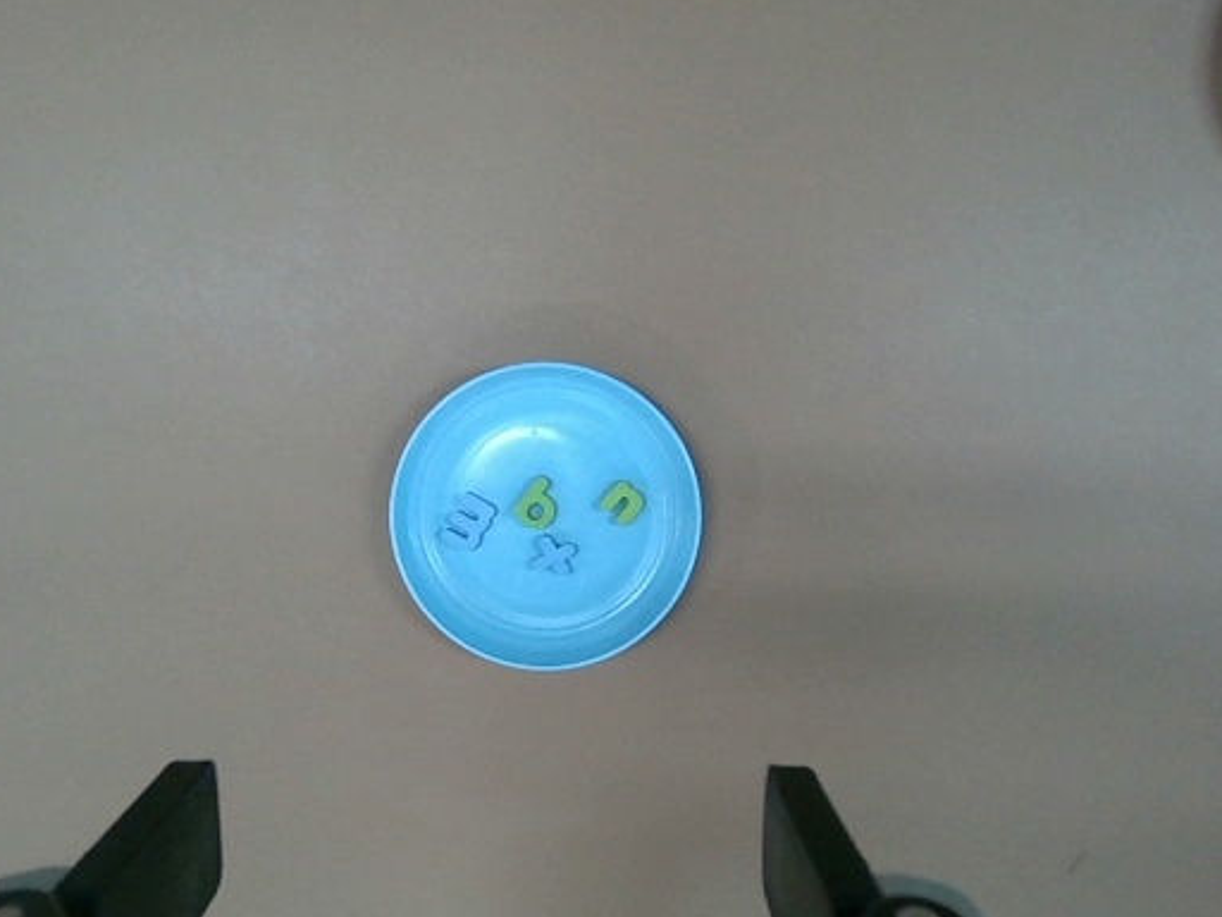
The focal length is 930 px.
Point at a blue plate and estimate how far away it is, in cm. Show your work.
Pixel: (545, 507)
Endpoints: (390, 517), (700, 517)
Size in pixels = 700 - 390 = 310 px
Physical size ~ 19.9 cm
Distance = focal length * physical size / size in pixels = 930 * 19.9 / 310 = 59.7 cm
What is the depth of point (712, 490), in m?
0.613
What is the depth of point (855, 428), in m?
0.607
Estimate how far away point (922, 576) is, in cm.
61.7
